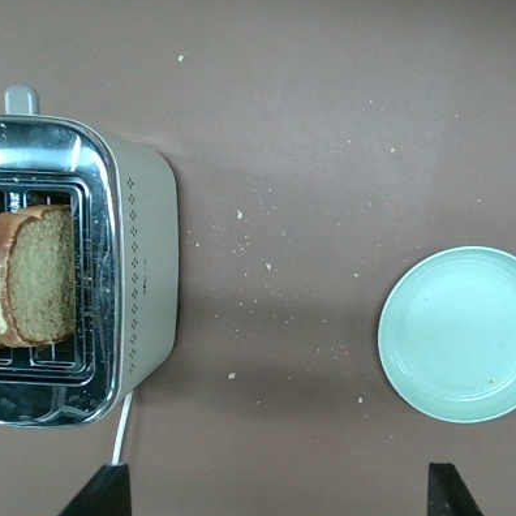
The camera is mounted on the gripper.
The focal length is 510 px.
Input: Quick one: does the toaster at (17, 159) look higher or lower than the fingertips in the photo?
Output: higher
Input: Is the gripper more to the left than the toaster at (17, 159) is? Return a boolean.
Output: false
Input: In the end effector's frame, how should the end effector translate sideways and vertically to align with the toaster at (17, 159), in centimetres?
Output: left: 21.3 cm, then up: 13.6 cm
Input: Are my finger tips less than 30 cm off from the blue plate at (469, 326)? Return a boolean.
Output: false
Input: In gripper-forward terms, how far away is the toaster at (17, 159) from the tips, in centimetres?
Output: 22.5 cm
